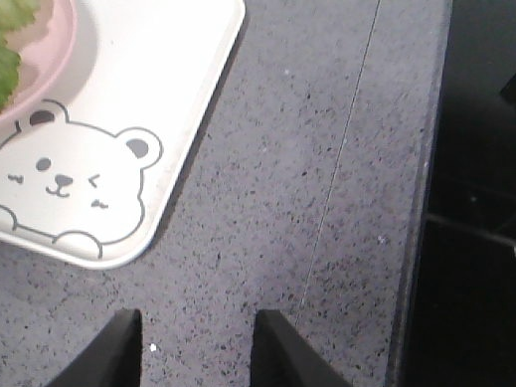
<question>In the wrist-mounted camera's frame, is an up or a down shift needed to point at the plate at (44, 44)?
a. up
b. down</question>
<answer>a</answer>
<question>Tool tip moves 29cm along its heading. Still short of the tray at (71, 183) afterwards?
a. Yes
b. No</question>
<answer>b</answer>
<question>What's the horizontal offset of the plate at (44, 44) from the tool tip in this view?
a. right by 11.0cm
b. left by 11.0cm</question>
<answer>b</answer>
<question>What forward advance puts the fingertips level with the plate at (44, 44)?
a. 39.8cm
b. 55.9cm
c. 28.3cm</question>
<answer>c</answer>
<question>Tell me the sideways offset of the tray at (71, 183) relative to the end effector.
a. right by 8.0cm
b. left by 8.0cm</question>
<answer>b</answer>
